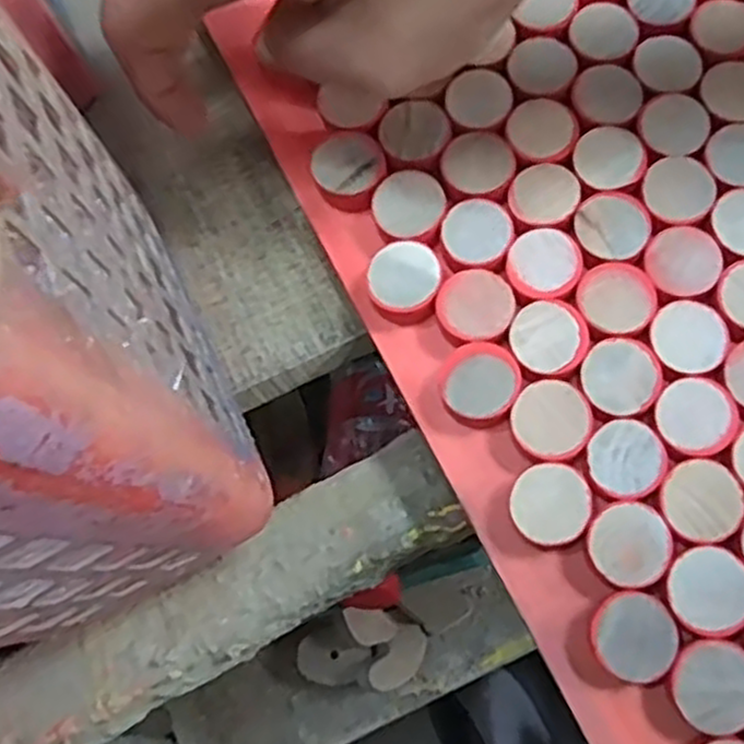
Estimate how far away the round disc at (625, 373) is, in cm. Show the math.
Opposite edges: (579, 378), (662, 378)
True size ≈ 2.3 cm
Size in pixels = 662 − 579 = 83 px
Focal length ≈ 790 px
Depth = focal length × true size ÷ size in pixels = 790 × 2.3 ÷ 83 = 21.9 cm
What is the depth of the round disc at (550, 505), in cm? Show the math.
Opposite edges: (550, 463), (550, 548)
True size ≈ 2.3 cm
Size in pixels = 548 − 463 = 85 px
Depth = focal length × true size ÷ size in pixels = 790 × 2.3 ÷ 85 = 21.4 cm
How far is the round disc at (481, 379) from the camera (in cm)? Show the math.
Opposite edges: (481, 342), (481, 426)
True size ≈ 2.4 cm
Size in pixels = 426 − 342 = 84 px
Depth = focal length × true size ÷ size in pixels = 790 × 2.4 ÷ 84 = 22.6 cm
